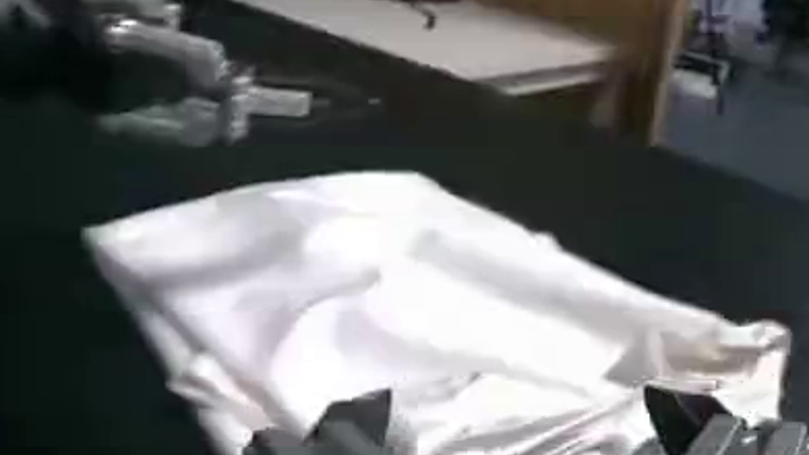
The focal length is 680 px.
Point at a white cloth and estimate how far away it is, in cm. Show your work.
Pixel: (315, 290)
Edge pixels: (137, 320), (723, 320)
Apparent size = 723 − 137 = 586 px
Actual size ≈ 29.0 cm
Distance = focal length × actual size / apparent size = 680 × 29.0 / 586 = 33.7 cm
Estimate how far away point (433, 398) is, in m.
0.261
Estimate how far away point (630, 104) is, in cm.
135.3
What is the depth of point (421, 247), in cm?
38.5
